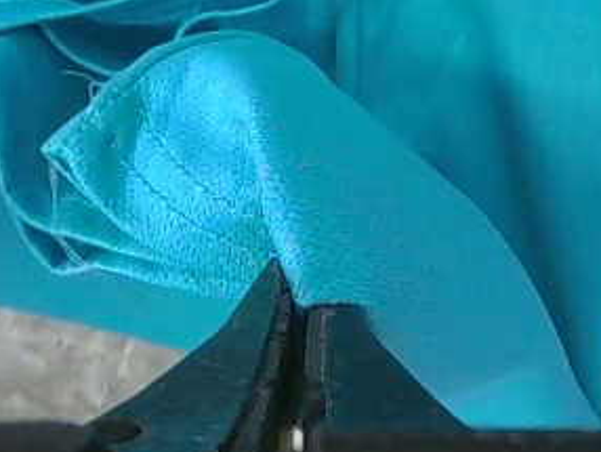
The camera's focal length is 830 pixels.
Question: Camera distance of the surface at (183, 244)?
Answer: 6 inches

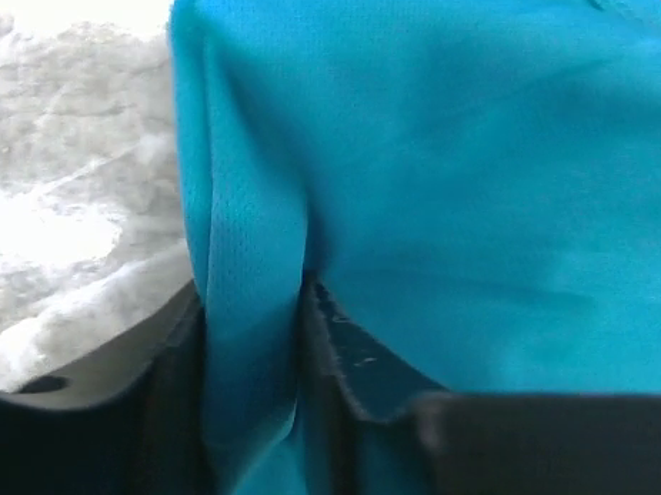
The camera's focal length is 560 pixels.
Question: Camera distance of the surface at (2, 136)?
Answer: 5 inches

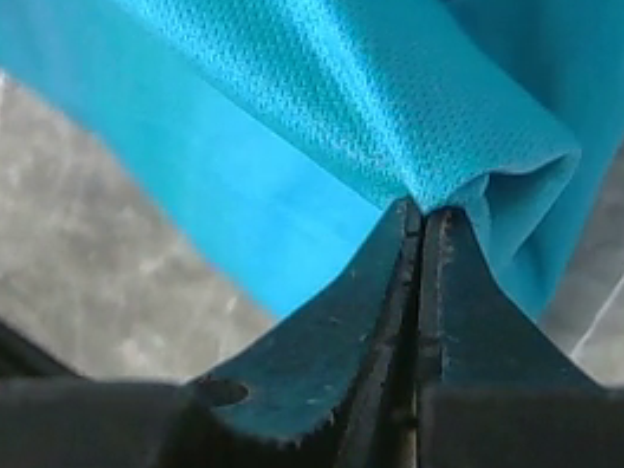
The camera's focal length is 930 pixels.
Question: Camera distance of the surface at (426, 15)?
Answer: 6 inches

